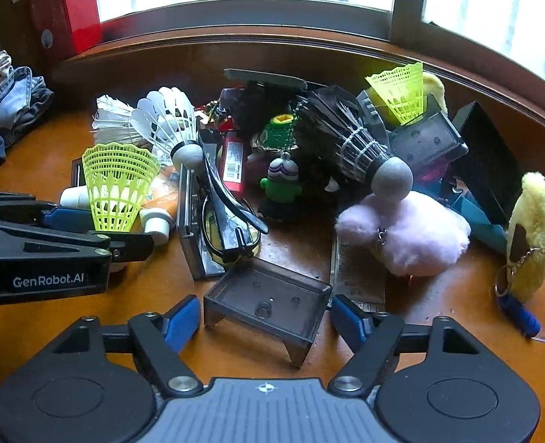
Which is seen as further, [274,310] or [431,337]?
[274,310]

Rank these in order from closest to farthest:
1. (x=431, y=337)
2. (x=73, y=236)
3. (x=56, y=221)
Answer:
(x=431, y=337) < (x=73, y=236) < (x=56, y=221)

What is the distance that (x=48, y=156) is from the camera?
28.8cm

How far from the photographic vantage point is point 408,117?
0.23 metres

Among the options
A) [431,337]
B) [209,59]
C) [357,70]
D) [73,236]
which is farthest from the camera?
[209,59]

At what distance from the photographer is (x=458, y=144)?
157 mm

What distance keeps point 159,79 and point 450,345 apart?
0.43 m

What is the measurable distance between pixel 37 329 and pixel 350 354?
0.707 feet

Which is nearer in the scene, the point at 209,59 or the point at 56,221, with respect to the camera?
the point at 56,221

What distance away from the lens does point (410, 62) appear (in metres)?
0.26

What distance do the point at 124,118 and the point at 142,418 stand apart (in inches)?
10.11

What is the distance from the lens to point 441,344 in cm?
6.6

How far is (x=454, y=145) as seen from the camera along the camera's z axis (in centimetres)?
15.9

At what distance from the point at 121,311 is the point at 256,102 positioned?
18.7 centimetres

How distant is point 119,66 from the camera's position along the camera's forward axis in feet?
1.11

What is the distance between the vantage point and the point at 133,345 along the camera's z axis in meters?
0.08

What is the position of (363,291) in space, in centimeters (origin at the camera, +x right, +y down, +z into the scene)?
(5.8, 4.4, 16.9)

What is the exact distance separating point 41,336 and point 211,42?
0.36 m

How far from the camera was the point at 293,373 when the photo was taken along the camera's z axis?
5.39 inches

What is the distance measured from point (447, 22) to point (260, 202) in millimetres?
425

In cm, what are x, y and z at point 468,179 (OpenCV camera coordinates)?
(15.2, -3.4, 17.9)

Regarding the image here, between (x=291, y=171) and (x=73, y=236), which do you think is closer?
(x=73, y=236)

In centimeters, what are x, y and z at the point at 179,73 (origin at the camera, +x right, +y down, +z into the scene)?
(-12.5, -20.5, 33.4)
